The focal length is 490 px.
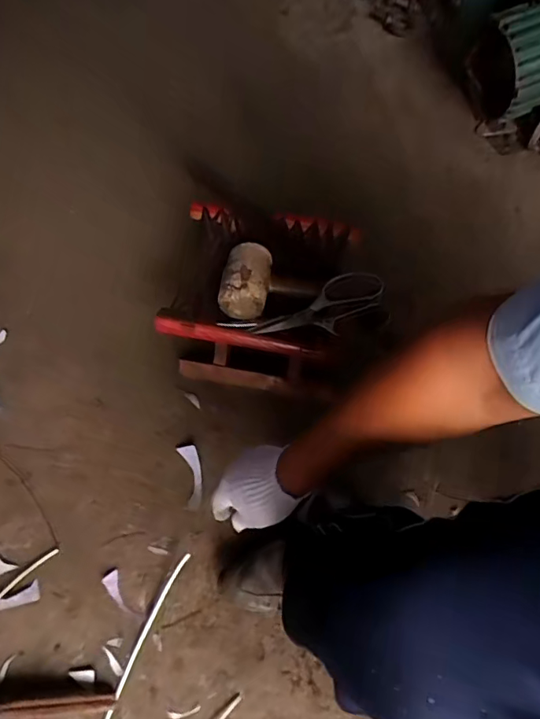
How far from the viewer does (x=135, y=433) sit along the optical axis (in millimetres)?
858

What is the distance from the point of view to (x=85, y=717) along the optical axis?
684mm

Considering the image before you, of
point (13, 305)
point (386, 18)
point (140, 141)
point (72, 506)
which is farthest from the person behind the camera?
point (386, 18)

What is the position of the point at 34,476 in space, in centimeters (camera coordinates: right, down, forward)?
(-39.7, 19.7, 83.0)

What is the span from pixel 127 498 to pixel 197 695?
0.997 feet

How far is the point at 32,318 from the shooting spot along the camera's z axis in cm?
93.5

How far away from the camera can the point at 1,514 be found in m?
0.80

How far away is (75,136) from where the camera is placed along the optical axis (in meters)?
1.19

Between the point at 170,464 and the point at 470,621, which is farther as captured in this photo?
the point at 170,464

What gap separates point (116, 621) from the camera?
2.406 feet

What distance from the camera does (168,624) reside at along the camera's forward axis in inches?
28.85

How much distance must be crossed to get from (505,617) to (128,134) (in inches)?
45.80

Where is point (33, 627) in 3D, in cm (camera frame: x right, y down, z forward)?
(-35.2, 39.9, 73.4)

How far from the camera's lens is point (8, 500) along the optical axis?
81.2 cm

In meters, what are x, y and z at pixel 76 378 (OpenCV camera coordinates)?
(-0.349, 0.035, 0.889)

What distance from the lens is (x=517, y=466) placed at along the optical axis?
0.69 meters

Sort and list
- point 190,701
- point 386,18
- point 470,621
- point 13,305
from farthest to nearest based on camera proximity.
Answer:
1. point 386,18
2. point 13,305
3. point 190,701
4. point 470,621

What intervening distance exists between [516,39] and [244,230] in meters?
0.56

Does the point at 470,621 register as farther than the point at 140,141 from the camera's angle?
No

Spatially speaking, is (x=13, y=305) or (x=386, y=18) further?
(x=386, y=18)

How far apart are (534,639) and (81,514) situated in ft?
2.30

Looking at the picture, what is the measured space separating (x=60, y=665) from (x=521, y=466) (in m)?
0.72

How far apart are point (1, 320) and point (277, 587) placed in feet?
2.31
